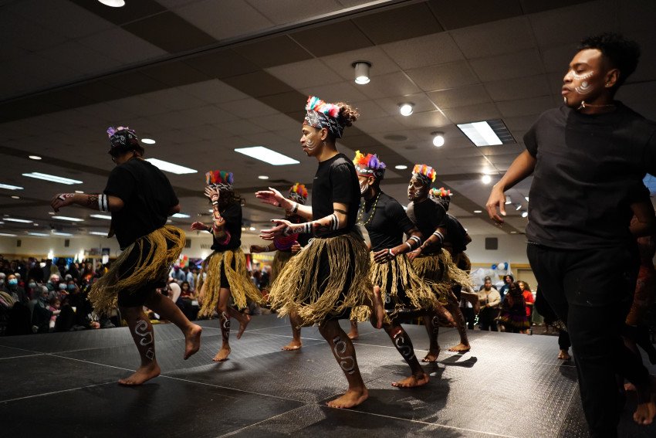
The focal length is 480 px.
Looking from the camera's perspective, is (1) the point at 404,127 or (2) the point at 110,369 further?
(1) the point at 404,127

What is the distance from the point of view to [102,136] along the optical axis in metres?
8.02

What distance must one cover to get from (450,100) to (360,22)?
86.0 inches

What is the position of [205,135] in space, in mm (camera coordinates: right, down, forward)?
(-2003, -1365, 7922)

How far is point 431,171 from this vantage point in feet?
12.8

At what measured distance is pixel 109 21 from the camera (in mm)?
4387

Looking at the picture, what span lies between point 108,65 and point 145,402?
4300mm

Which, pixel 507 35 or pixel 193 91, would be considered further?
pixel 193 91

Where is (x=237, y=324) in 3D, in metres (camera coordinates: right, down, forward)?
(-1.14, 1.32, 6.09)

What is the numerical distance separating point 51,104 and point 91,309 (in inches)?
112

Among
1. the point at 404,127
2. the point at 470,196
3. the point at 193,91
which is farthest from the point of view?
the point at 470,196

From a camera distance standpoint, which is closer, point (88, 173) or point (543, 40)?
point (543, 40)

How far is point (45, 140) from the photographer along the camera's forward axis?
27.1ft

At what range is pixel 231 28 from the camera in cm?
453

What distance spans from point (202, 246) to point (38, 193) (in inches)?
476

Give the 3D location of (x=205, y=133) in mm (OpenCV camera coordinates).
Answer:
(-1971, -1380, 7793)

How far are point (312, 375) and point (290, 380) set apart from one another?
0.20 meters

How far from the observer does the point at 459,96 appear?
5.98 meters

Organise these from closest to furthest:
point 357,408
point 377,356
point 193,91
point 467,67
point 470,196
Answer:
point 357,408, point 377,356, point 467,67, point 193,91, point 470,196

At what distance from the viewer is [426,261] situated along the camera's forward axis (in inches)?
148

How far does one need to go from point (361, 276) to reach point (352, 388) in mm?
548

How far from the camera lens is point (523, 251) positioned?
20.1m

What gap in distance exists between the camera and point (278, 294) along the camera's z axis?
246cm
